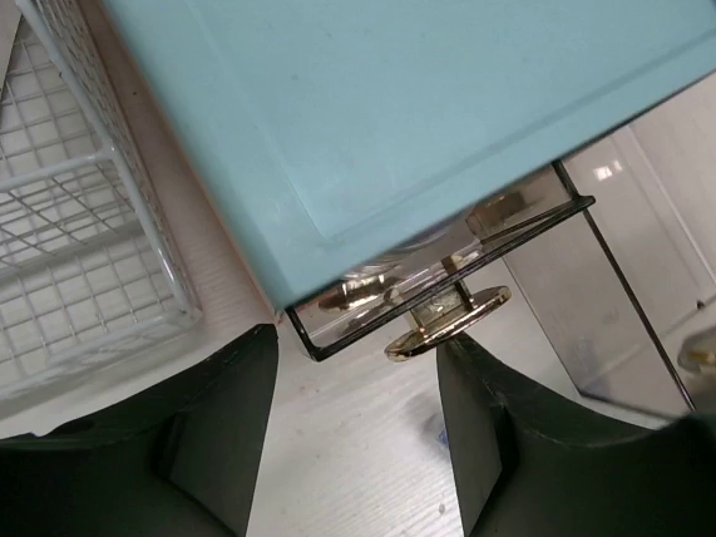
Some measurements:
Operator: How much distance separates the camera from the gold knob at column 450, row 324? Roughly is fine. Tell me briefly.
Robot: It's about 14 cm away.
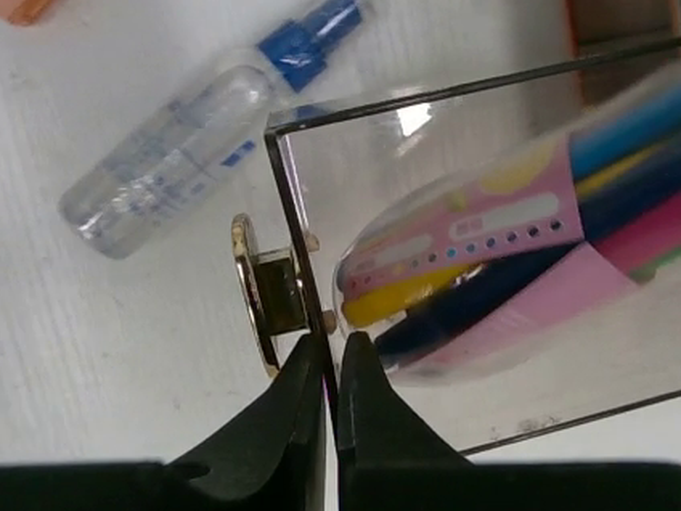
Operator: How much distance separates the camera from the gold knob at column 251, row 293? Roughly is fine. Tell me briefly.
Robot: It's about 16 cm away.
